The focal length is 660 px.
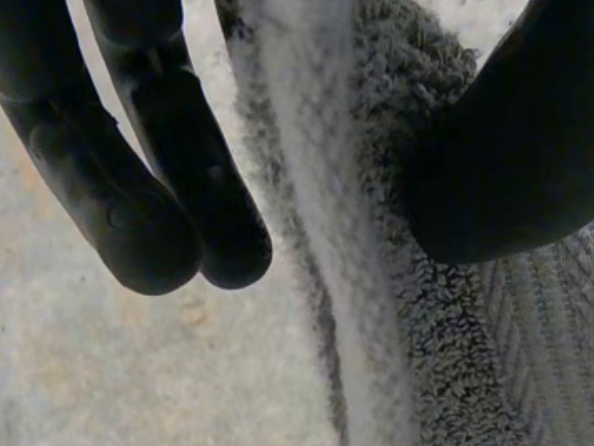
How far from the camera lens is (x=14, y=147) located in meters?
0.66

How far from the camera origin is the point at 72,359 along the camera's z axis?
24.82 inches

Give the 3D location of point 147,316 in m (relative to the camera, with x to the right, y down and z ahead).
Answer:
(-0.145, 0.092, 0.643)

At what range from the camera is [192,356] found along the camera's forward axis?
2.099 feet

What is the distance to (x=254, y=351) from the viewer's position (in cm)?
64.5

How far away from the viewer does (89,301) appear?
641 millimetres

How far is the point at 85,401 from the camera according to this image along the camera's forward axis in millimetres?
625

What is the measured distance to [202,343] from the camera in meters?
0.64

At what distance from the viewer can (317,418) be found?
0.64 metres

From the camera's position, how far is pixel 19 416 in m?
0.62
